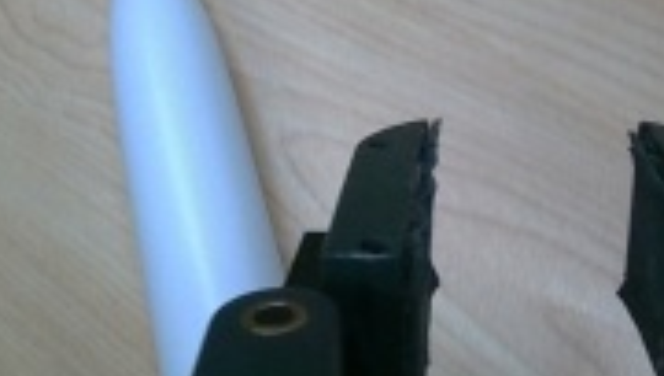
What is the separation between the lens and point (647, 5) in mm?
172

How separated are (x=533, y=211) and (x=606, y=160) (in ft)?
0.06

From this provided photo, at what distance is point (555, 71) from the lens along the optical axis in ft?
0.56

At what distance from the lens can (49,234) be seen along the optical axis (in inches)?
7.22

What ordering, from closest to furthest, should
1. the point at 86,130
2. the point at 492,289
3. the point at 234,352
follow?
the point at 234,352, the point at 492,289, the point at 86,130

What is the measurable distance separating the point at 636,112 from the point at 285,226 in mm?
78

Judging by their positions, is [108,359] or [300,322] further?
[108,359]

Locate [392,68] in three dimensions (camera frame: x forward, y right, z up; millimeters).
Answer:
(180, 14, 27)

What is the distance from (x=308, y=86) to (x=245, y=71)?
0.051ft

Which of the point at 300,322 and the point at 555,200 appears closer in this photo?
the point at 300,322

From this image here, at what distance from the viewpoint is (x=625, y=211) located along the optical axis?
6.17 inches

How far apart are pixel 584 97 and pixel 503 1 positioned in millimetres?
31

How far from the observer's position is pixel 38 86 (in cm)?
19.9

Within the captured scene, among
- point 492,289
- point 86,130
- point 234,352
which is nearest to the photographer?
point 234,352

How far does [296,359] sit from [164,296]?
0.321 feet

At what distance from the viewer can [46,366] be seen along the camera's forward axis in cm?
17.3

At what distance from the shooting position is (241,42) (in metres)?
0.19

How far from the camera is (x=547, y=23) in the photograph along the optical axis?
0.578 feet

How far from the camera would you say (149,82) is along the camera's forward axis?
0.17 m

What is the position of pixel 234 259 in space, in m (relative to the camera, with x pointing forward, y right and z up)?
(0.157, -0.018, -0.013)

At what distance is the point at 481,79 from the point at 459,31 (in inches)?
0.54

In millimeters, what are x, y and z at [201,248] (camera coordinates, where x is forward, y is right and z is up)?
(159, -24, -11)

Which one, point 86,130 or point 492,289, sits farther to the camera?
point 86,130
